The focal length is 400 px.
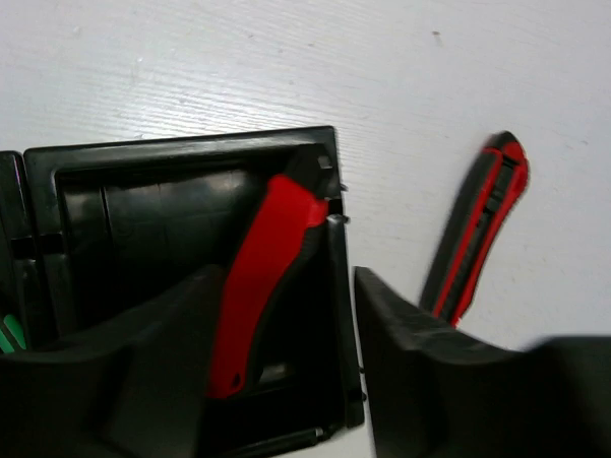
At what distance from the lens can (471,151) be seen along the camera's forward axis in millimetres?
282

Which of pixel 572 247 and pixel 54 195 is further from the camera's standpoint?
pixel 572 247

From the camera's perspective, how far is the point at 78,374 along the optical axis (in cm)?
5.6

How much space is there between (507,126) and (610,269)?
6.24 inches

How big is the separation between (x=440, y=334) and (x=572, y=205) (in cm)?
29.7

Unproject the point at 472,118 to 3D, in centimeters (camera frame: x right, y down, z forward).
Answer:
(11.7, -7.8, 28.0)

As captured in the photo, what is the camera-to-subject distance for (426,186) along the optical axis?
27.5 centimetres

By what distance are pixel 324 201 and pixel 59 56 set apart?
163mm

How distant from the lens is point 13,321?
0.202 metres

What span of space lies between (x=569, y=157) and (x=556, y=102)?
0.044m

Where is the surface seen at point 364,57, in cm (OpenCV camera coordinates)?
(3.7, -10.9, 25.3)

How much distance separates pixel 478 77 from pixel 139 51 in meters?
0.220

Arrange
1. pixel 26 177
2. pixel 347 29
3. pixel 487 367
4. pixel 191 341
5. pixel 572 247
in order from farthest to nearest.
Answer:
pixel 572 247 → pixel 347 29 → pixel 26 177 → pixel 191 341 → pixel 487 367

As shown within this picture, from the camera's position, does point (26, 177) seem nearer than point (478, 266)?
Yes

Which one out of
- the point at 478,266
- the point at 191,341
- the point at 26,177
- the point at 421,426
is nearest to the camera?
the point at 421,426

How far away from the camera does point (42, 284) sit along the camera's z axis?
0.144m

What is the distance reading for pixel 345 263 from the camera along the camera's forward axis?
179 mm

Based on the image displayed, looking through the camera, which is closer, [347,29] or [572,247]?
[347,29]

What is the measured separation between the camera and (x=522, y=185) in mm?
275

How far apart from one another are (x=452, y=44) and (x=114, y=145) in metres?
0.230

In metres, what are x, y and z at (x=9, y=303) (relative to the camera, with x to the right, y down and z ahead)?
(-0.155, 0.039, 0.205)

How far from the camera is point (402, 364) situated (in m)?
0.080

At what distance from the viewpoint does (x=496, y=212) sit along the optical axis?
0.272 m
